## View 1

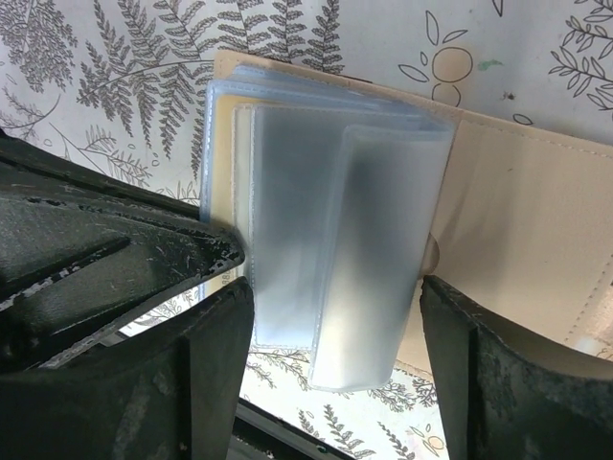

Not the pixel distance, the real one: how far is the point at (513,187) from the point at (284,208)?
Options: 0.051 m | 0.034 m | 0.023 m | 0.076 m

0.076 m

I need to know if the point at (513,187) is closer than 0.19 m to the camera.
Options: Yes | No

Yes

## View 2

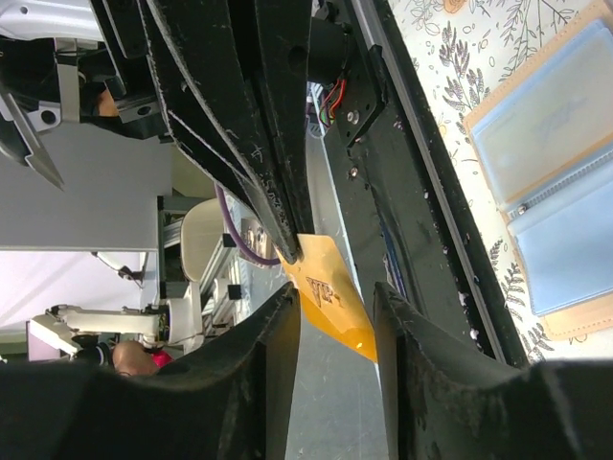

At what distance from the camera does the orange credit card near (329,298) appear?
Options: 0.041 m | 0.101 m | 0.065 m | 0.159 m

0.159 m

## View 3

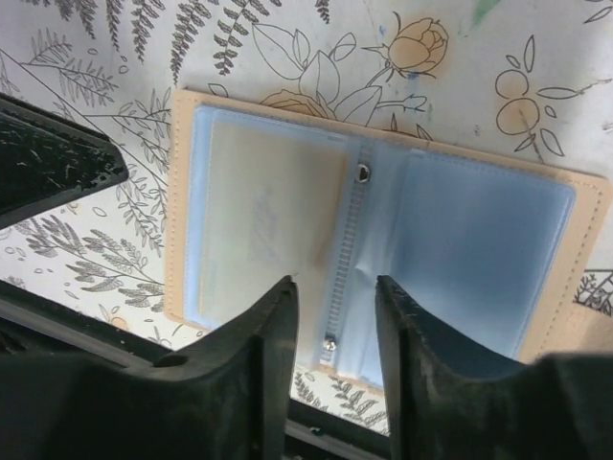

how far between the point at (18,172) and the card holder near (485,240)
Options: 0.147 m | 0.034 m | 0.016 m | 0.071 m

0.147 m

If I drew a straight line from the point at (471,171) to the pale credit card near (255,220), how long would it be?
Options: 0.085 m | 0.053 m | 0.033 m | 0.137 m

0.085 m

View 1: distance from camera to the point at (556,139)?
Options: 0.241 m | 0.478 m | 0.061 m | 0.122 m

0.122 m

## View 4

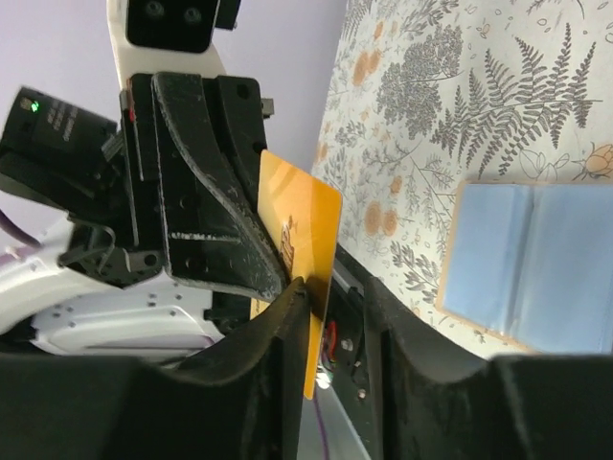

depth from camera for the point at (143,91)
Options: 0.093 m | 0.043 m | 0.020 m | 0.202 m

0.202 m

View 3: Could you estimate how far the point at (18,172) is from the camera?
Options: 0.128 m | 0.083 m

0.128 m

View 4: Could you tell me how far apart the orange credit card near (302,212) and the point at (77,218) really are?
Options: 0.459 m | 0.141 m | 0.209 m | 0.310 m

0.209 m

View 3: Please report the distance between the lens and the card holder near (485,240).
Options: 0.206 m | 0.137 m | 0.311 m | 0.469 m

0.137 m

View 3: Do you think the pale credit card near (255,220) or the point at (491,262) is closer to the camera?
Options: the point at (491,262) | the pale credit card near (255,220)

the point at (491,262)

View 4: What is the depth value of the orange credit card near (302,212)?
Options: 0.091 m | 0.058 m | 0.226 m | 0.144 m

0.144 m

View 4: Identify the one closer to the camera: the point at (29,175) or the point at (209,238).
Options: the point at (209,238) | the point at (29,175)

the point at (209,238)

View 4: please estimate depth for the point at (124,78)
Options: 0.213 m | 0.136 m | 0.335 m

0.213 m

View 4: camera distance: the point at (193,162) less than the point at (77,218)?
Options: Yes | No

Yes

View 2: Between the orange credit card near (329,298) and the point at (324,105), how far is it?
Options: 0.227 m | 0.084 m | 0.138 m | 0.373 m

0.373 m

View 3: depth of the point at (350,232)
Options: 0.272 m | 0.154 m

0.154 m

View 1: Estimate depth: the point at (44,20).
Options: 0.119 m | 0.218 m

0.218 m

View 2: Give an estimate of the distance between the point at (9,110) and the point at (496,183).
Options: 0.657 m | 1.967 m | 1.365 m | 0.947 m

0.657 m

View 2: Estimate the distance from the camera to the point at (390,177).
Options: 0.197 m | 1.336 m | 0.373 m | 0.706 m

0.373 m

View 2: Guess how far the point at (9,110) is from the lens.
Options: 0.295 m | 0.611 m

0.611 m

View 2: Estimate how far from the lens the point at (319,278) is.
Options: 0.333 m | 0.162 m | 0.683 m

0.162 m

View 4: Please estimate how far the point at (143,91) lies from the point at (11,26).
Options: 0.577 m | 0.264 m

0.577 m

